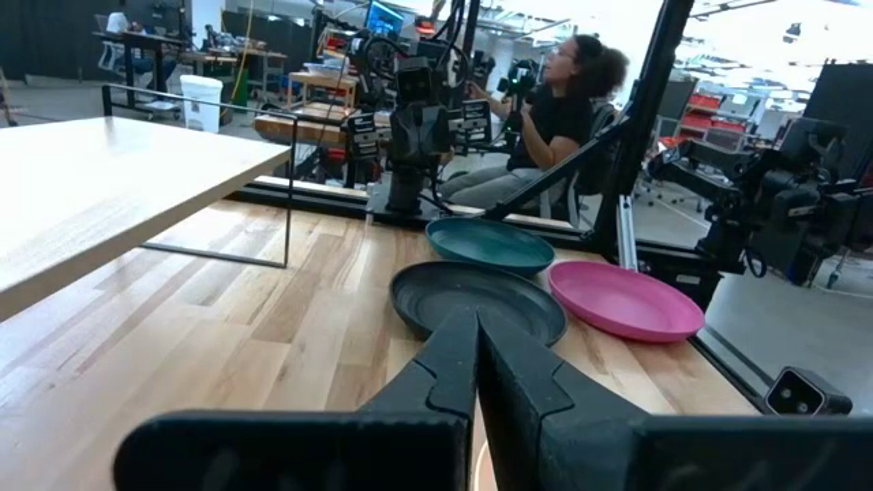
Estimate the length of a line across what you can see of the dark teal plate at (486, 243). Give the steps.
Actual size ≈ 20.0 cm
Edge pixels: (426, 230), (554, 258)
Apparent size = √((554 − 426)² + (258 − 230)²) = 131 px
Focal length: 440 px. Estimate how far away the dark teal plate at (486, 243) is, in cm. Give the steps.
Depth = focal length × actual size / apparent size = 440 × 20.0 / 131 = 67.2 cm
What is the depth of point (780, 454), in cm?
3.6
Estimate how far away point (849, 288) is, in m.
3.591
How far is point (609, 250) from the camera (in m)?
0.787
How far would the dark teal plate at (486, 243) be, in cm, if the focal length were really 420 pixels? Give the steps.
Depth = focal length × actual size / apparent size = 420 × 20.0 / 131 = 64.1 cm
